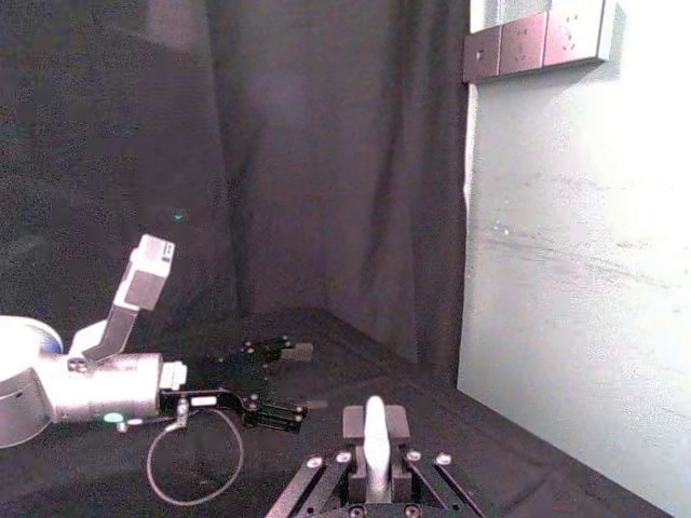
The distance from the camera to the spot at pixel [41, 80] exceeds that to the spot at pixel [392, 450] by 52.0 cm.
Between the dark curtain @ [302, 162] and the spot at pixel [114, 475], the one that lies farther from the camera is the dark curtain @ [302, 162].
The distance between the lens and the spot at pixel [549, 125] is 76.1 cm.
